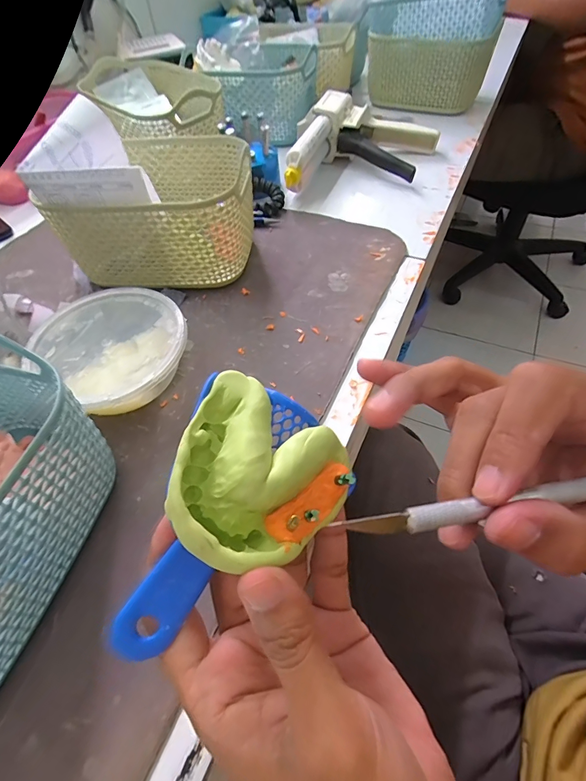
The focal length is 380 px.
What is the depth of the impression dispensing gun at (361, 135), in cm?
43.9
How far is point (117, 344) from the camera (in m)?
0.25
